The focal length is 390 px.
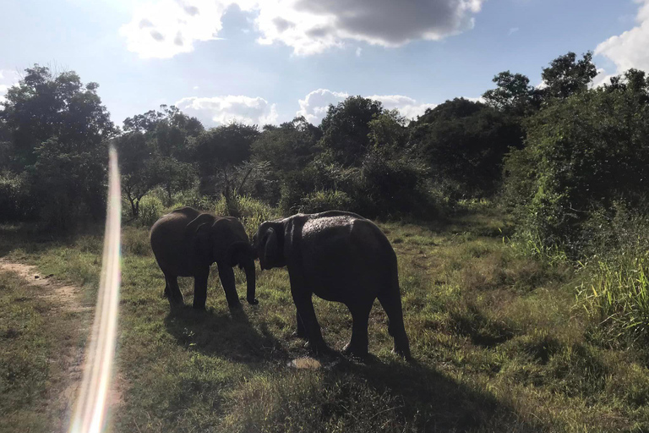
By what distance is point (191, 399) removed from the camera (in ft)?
13.4

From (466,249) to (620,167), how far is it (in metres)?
3.99

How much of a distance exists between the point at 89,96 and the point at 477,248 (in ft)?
71.7

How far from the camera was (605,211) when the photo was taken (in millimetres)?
7762

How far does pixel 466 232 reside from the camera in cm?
1415

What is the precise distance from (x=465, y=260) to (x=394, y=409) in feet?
23.3

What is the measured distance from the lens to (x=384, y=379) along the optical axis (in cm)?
438

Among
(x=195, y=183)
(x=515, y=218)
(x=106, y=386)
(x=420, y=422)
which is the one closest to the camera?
(x=420, y=422)

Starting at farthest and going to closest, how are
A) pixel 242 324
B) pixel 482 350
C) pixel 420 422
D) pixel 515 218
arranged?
1. pixel 515 218
2. pixel 242 324
3. pixel 482 350
4. pixel 420 422

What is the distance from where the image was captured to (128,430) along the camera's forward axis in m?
3.62

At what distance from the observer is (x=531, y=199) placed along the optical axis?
11625 mm

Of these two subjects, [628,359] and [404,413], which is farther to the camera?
[628,359]

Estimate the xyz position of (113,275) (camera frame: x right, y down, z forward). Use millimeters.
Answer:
(-5106, 1422, 9461)

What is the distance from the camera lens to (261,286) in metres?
8.54

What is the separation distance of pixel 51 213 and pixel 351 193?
41.4 feet

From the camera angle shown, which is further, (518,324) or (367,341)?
(518,324)

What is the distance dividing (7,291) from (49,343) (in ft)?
11.9

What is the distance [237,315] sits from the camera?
6777mm

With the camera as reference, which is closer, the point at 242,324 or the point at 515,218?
the point at 242,324

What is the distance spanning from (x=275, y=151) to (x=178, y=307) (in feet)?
69.9

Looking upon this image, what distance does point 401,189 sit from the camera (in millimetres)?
18469

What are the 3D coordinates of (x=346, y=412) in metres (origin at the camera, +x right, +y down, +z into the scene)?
(0.20, 1.82, 3.63)

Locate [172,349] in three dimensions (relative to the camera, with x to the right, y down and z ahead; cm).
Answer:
(-212, 186, 547)
